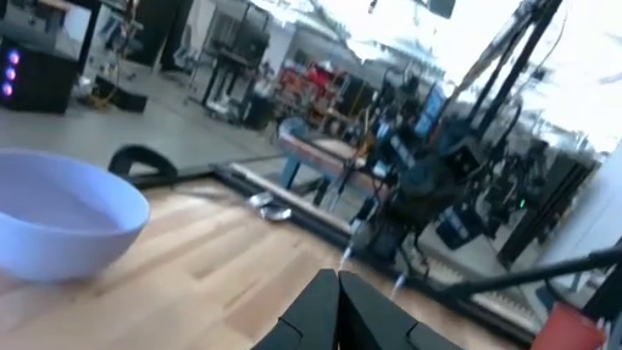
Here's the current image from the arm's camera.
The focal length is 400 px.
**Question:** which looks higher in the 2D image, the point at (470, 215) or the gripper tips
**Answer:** The point at (470, 215)

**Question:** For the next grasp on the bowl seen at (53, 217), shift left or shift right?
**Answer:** Left

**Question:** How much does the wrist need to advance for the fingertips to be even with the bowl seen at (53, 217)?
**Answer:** 11.0in

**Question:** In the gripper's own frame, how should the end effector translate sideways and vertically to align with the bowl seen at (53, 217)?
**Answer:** Left by 10.6in and down by 2.9in

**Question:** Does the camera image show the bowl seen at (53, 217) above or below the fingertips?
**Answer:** Above

